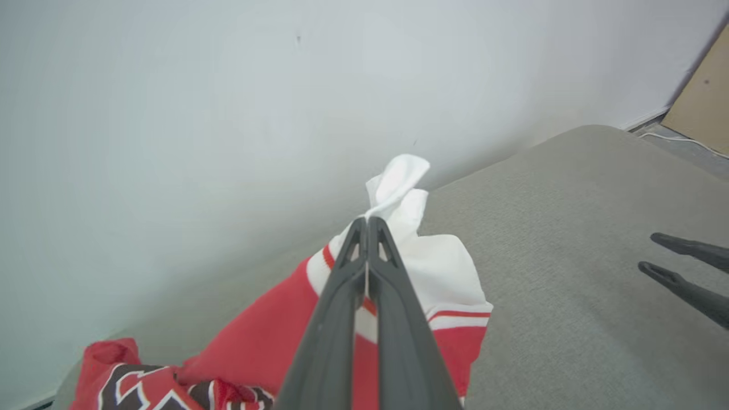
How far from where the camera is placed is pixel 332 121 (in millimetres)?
434

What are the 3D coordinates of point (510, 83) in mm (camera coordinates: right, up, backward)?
(285, 222, -531)

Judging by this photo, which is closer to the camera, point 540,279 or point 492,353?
point 492,353

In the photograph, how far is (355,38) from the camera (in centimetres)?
36.9

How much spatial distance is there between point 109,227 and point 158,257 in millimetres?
93

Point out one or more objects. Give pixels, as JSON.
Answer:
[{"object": "white cloth", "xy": [398, 188]}, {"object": "tan board", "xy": [703, 97]}, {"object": "garment", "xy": [256, 342]}]

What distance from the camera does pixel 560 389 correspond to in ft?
0.849

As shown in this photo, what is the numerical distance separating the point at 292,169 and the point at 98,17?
0.931 ft

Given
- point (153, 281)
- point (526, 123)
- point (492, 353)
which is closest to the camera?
point (492, 353)

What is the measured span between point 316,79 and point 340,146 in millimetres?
118

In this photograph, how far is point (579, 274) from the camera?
1.119ft

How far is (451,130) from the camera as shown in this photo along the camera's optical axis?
548mm

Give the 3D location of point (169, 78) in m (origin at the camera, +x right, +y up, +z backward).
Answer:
(-0.227, 0.139, -0.316)

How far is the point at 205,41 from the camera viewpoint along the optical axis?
1.010 feet

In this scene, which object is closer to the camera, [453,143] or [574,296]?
[574,296]

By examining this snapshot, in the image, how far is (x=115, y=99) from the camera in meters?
0.306

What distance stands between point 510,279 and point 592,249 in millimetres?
132

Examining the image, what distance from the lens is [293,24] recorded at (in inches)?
13.08
